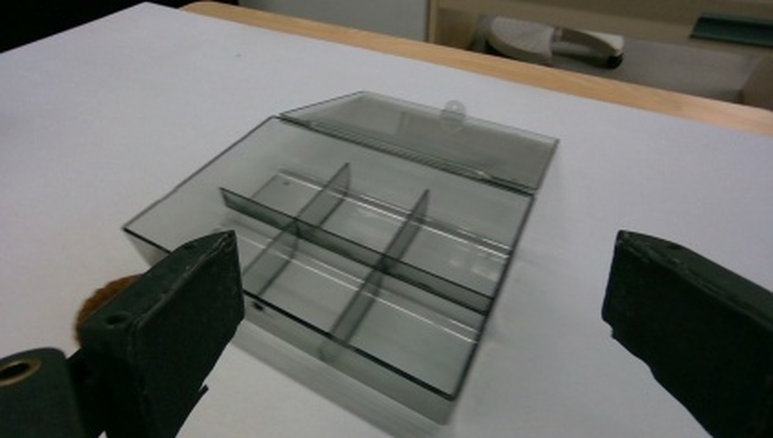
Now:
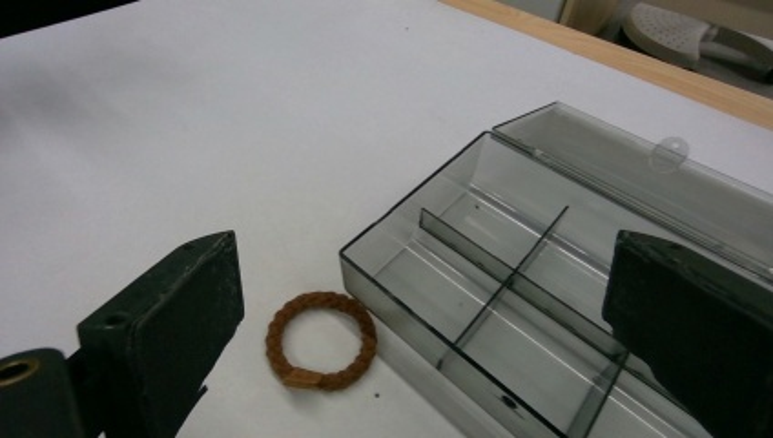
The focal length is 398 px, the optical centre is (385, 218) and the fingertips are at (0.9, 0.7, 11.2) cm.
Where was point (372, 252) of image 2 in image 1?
[172, 230]
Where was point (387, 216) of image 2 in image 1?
[174, 193]
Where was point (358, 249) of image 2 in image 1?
[148, 225]
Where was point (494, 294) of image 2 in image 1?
[294, 247]
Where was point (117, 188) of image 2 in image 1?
out of view
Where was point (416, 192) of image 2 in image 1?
[204, 171]
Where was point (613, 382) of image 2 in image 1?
[378, 286]
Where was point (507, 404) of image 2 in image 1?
[256, 307]
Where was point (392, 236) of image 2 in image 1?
[195, 215]
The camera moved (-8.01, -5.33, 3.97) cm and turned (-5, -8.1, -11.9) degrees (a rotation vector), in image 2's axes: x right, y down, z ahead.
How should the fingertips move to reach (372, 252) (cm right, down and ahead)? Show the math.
Match in image 1: (172, 230)
Lens distortion: small
Without the rotation = (172, 230) rotated by (5, 8.1, 11.9) degrees = (244, 160)
Parallax in x = 244 − 372 = -128 px
Pixels from centre = 244 − 385 = -141 px
Depth = (focal length × move right − pixels from centre × move ahead) ÷ parallax = (398 × (-8.01) − (-141) × 3.97) ÷ (-128) = (-3187.98 − (-559.77)) ÷ (-128) = -2628.21 ÷ (-128) = 20.5 cm
Right of the camera = (x − centre x) × depth ÷ focal length = (372 − 385) × 20.5 ÷ 398 = -0.7 cm
Down from the camera = (y − centre y) × depth ÷ focal length = (252 − 218) × 20.5 ÷ 398 = 1.8 cm
Offset = (right, down, depth) − fingertips = (-0.7, 1.8, 20.5) − (0.9, 0.7, 11.2) = (-1.6, 1.1, 9.3) cm
Between the fingers? no
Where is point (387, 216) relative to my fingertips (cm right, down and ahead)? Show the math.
Match in image 1: (174, 193)
Lens distortion: small
Without the rotation = (174, 193) rotated by (5, 8.1, 11.9) degrees = (251, 125)
Parallax in x = 251 − 387 = -136 px
Pixels from centre = 251 − 385 = -134 px
Depth = (focal length × move right − pixels from centre × move ahead) ÷ parallax = (398 × (-8.01) − (-134) × 3.97) ÷ (-136) = (-3187.98 − (-531.98)) ÷ (-136) = -2656 ÷ (-136) = 19.5 cm
Right of the camera = (x − centre x) × depth ÷ focal length = (387 − 385) × 19.5 ÷ 398 = 0.1 cm
Down from the camera = (y − centre y) × depth ÷ focal length = (216 − 218) × 19.5 ÷ 398 = -0.1 cm
Offset = (right, down, depth) − fingertips = (0.1, -0.1, 19.5) − (0.9, 0.7, 11.2) = (-0.8, -0.8, 8.3) cm
Between the fingers? no
